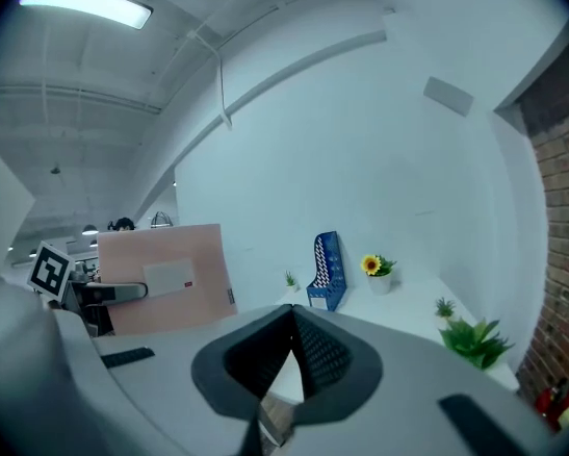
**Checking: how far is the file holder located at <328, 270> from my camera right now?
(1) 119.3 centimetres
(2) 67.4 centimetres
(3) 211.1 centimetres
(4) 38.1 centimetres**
(2) 67.4 centimetres

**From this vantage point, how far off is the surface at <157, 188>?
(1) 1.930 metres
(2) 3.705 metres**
(1) 1.930 metres

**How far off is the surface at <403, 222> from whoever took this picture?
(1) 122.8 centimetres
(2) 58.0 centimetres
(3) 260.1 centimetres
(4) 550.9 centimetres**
(2) 58.0 centimetres

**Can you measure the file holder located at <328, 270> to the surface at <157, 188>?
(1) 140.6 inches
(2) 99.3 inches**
(2) 99.3 inches

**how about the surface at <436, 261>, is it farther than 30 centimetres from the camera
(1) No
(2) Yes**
(2) Yes

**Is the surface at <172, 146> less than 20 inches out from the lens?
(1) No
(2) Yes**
(1) No

